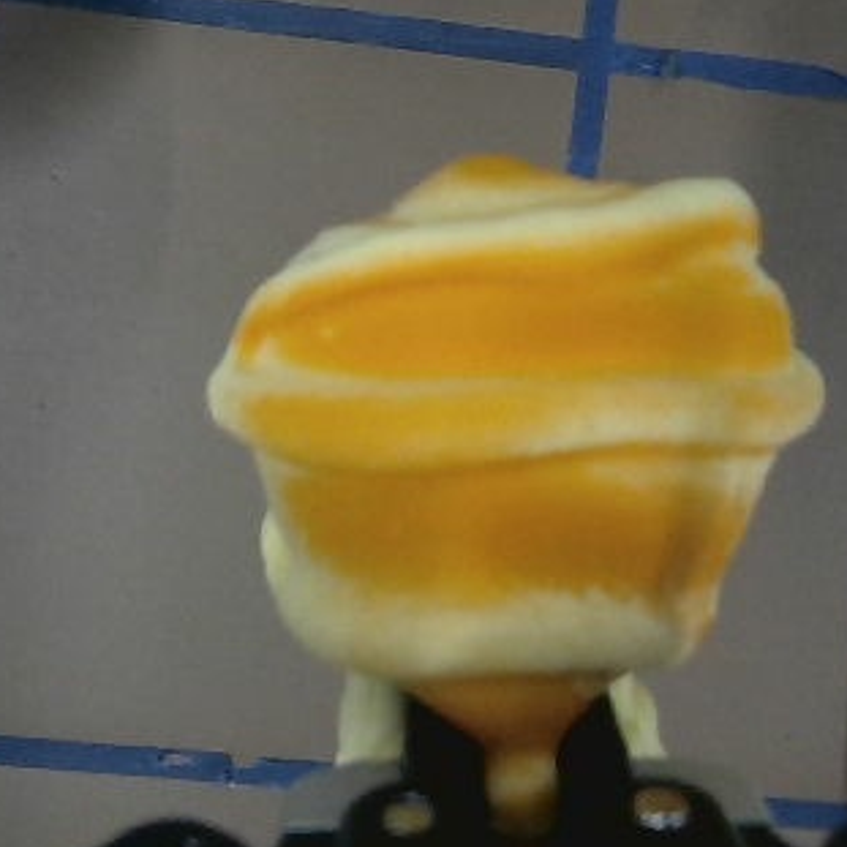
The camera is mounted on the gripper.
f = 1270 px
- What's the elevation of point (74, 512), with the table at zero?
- 0 mm
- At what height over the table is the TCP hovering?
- 240 mm
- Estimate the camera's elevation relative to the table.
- 393 mm
